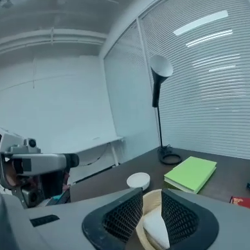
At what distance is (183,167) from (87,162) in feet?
5.257

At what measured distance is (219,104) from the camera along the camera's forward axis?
0.442 m

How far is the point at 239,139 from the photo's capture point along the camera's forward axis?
1.091 ft

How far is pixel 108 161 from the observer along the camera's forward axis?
1.779 metres

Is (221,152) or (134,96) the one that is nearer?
(221,152)

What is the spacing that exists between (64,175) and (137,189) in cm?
15.4

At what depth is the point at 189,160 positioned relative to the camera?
42.0cm

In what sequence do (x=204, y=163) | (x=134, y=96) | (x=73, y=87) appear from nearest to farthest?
(x=204, y=163) < (x=134, y=96) < (x=73, y=87)

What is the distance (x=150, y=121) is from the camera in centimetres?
105.2

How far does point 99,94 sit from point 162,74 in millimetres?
1579

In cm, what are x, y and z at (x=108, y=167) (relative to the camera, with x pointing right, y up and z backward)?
(-34.4, -79.2, -177.2)

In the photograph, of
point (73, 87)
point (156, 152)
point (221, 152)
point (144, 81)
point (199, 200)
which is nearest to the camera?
point (199, 200)

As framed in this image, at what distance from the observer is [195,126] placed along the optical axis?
0.605m

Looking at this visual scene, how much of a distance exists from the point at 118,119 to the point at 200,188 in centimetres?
157.6

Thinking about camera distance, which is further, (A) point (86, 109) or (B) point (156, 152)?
(A) point (86, 109)

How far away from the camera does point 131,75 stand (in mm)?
1207

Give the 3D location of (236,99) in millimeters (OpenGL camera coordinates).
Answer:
(641, 194, -345)

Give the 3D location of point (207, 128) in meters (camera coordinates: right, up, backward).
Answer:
(0.574, -0.008, -0.524)

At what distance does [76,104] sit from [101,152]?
3.102 feet

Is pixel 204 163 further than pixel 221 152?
No

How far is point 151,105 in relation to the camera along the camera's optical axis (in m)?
0.999

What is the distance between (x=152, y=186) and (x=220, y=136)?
0.572 metres

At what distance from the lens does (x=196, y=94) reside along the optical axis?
575 millimetres
